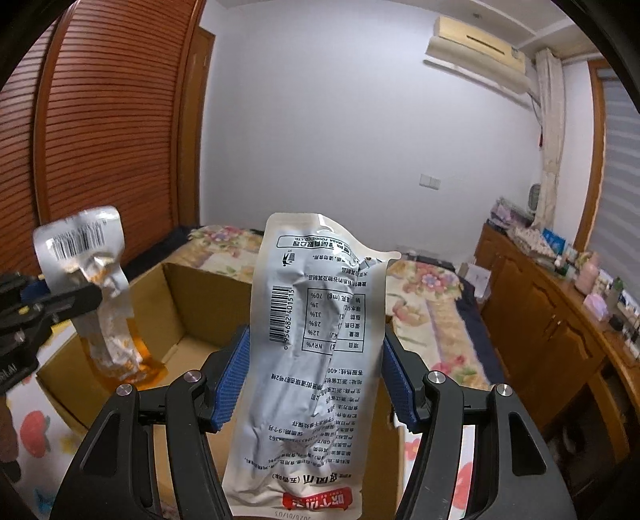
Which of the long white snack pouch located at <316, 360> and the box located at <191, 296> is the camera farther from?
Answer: the box
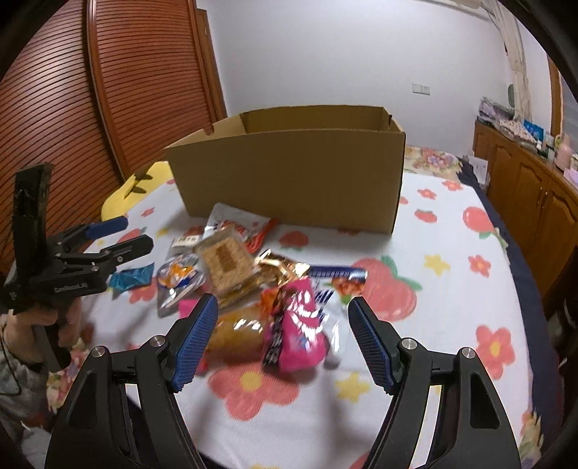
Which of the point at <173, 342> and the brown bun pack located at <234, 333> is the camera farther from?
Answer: the brown bun pack located at <234, 333>
